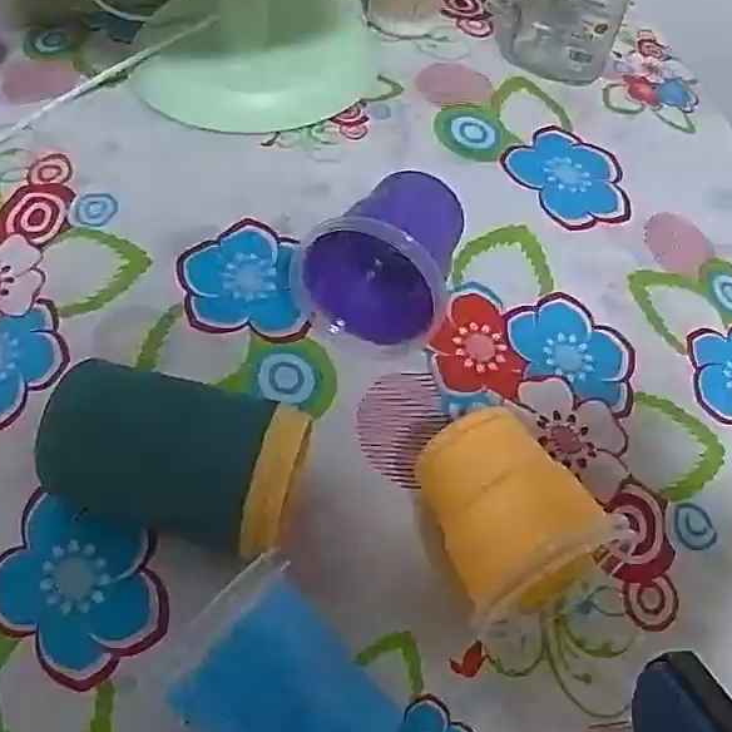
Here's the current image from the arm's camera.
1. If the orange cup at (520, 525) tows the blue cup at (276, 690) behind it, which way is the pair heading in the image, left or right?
right
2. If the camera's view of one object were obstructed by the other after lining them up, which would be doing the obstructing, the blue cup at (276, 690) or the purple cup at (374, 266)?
the blue cup
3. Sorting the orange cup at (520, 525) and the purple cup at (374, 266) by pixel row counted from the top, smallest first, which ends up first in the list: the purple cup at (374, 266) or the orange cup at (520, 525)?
the purple cup
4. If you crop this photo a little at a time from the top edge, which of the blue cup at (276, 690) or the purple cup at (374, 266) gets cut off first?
the purple cup
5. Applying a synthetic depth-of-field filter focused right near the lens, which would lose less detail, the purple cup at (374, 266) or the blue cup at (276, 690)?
the blue cup
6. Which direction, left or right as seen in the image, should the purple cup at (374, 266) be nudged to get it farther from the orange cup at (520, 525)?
left
